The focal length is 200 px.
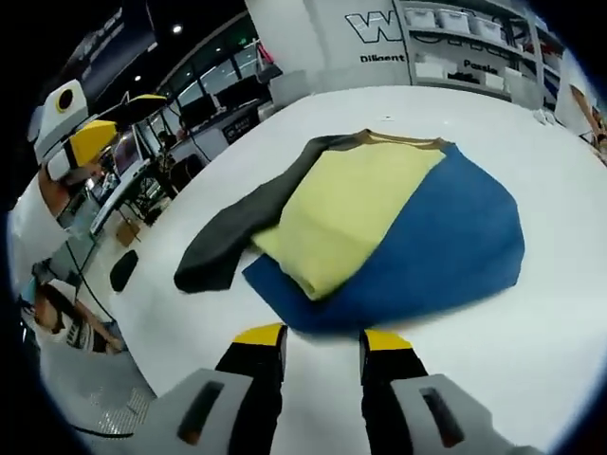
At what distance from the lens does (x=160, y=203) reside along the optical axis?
2.96 meters

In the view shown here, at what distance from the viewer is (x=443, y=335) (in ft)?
0.33

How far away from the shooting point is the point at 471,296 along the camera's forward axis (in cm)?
10.0

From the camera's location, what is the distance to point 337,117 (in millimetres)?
447

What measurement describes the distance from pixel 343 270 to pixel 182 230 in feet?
0.99

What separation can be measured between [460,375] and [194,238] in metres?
0.31

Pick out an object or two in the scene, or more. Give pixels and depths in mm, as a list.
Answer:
- garment (370,227): 121 mm

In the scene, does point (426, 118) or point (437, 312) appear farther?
point (426, 118)

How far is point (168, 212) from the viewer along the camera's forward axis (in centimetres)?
37.5

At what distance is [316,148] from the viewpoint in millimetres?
279

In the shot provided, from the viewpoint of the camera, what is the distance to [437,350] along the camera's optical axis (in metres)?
0.10

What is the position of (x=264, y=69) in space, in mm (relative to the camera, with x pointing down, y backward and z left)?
(-2082, -1772, 638)

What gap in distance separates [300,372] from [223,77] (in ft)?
14.78

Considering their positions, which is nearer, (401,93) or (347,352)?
(347,352)

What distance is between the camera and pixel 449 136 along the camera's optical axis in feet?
0.85

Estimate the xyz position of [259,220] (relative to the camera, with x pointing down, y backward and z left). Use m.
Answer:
(-0.017, -0.194, 0.056)

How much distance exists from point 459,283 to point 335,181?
0.12 metres

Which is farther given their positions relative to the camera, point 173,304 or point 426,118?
point 426,118
